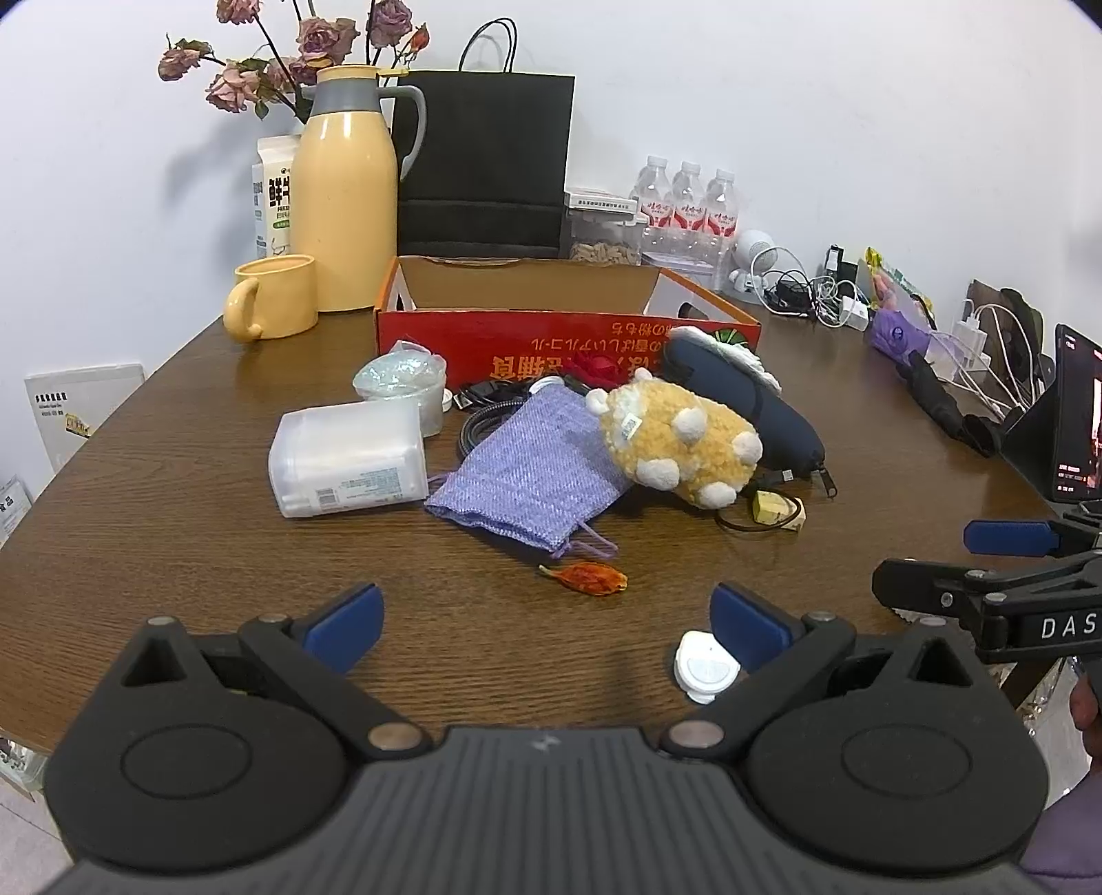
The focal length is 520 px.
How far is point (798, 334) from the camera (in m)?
0.689
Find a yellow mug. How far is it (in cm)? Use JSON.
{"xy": [273, 299], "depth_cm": 47.0}
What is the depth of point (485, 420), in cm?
35.3
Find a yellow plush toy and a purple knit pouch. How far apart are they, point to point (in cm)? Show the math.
Yellow plush toy: pixel (671, 439), depth ≈ 25.1 cm
Purple knit pouch: pixel (541, 476), depth ≈ 27.6 cm
Difference in the image plane ≈ 6.8 cm
Depth difference = 27.6 − 25.1 = 2.5 cm
Distance = √(difference in the image plane² + depth difference²) = √(6.8² + 2.5²) = 7.2 cm
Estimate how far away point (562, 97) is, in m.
0.584
